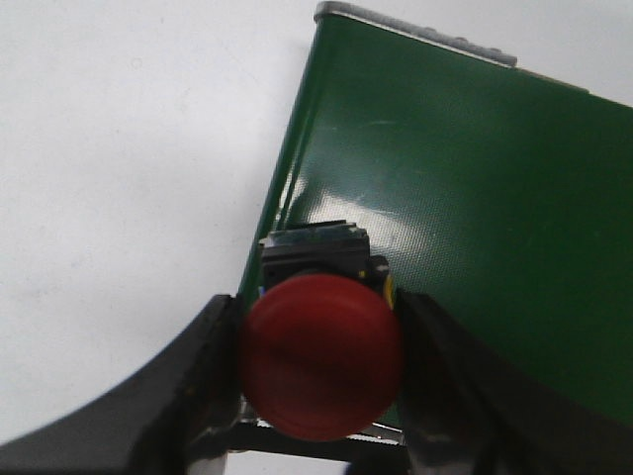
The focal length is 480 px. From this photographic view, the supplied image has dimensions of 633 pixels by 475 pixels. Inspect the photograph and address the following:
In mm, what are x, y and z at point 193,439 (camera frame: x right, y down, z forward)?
(-20, 35, 77)

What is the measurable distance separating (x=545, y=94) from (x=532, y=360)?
106mm

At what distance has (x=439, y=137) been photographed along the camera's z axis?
0.19 m

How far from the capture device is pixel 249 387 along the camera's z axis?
10.8cm

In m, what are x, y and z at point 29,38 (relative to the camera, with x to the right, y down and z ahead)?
(-0.149, -0.092, 0.253)

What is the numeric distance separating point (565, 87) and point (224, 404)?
17.5 centimetres

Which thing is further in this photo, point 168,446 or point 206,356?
point 206,356

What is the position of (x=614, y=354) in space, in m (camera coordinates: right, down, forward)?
(0.120, 0.056, 0.198)

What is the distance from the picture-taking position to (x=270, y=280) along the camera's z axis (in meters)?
0.13

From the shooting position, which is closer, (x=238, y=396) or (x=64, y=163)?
(x=238, y=396)

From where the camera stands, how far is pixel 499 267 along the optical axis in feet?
0.64

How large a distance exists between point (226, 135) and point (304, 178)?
8.6 centimetres

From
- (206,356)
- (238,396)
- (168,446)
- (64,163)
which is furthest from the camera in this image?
(64,163)

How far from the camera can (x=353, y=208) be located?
0.626ft

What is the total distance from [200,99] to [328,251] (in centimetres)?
16.5

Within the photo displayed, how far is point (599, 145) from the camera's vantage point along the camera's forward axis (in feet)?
0.64

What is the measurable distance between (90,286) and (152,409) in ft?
0.69

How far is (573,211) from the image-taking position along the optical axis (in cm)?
19.5

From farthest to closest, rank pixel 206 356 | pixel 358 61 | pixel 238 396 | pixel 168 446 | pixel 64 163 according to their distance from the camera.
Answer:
pixel 64 163 > pixel 358 61 > pixel 238 396 > pixel 206 356 > pixel 168 446

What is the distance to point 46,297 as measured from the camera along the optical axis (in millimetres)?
256

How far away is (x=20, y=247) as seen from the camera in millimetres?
255

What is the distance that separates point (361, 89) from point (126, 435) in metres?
0.15
